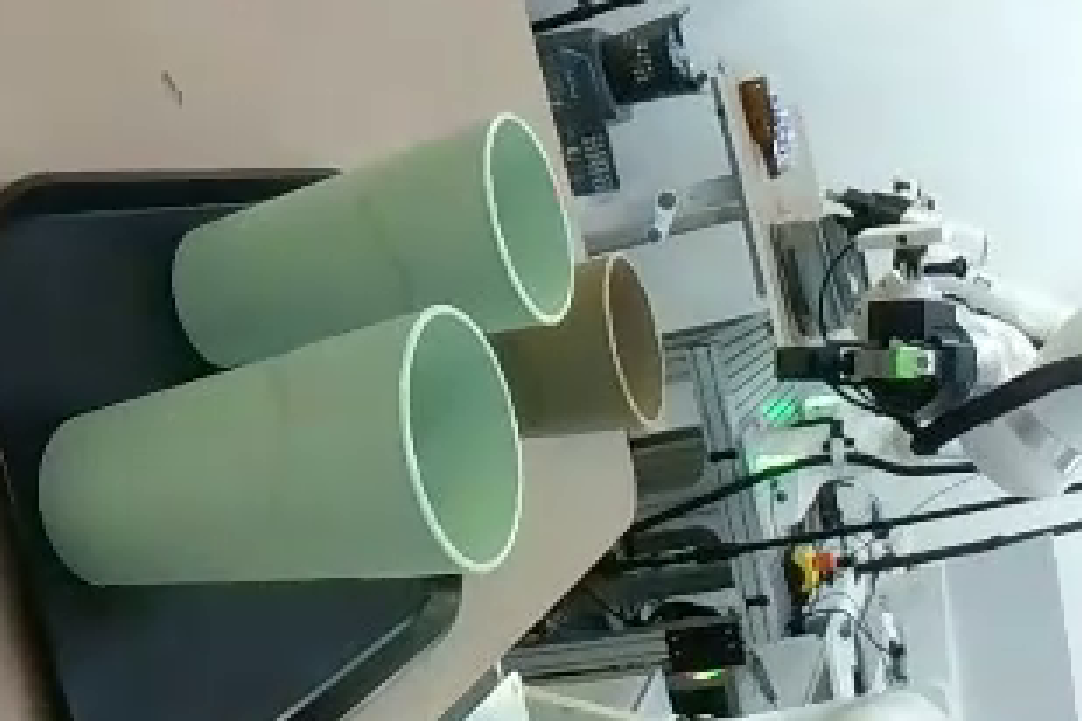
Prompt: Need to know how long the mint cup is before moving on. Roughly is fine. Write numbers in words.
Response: Seventeen centimetres

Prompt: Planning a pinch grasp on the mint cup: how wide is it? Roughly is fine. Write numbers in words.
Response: Seven centimetres

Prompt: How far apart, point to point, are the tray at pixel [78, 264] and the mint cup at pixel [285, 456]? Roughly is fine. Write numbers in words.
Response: Fourteen centimetres

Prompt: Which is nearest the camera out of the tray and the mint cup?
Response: The mint cup

